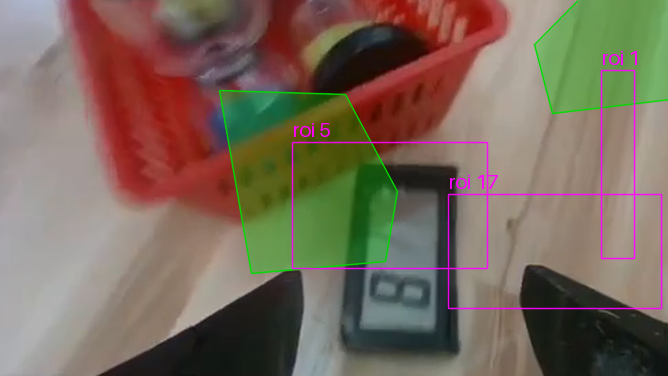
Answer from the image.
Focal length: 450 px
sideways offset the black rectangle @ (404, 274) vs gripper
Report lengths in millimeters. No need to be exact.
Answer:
2 mm to the left
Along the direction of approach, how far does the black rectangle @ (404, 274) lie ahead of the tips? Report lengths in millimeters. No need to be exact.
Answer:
29 mm
